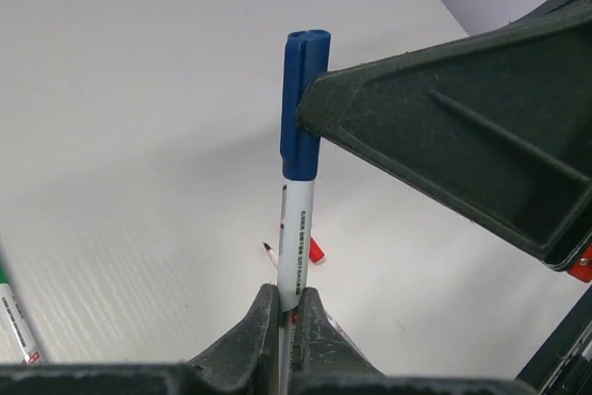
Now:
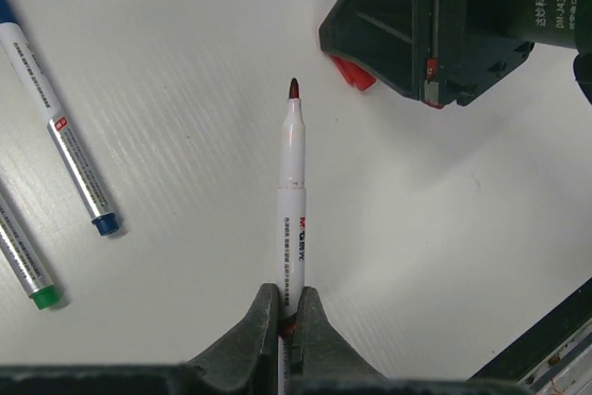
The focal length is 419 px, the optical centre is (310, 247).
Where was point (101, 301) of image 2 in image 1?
out of view
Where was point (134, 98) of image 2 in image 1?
[148, 280]
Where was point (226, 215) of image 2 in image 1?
hidden
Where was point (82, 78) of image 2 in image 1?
[110, 267]
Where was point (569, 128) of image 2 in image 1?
[461, 282]
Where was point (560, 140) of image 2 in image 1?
[457, 291]
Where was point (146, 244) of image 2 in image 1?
hidden
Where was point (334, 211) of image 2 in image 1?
hidden
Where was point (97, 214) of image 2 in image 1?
hidden
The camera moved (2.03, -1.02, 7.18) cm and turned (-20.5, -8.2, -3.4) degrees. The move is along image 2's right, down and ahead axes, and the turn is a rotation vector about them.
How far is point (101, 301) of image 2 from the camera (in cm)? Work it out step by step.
Same point in image 1: out of view, so can't triangulate
Estimated depth ≈ 18.9 cm
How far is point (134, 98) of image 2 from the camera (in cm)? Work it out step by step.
Same point in image 1: (148, 280)
Lens distortion: small
With the camera's turn undone = (148, 280) rotated by (20.5, 8.2, 3.4) degrees = (212, 121)
Shift in x = 212 - 134 = 78 px
Pixels from centre = 212 - 310 = -98 px
Depth = (focal length × move right - pixels from centre × move ahead) / shift = (419 × 2.03 - (-98) × 7.18) / 78 = (850.57 - (-703.64)) / 78 = 1554.21 / 78 = 19.9 cm
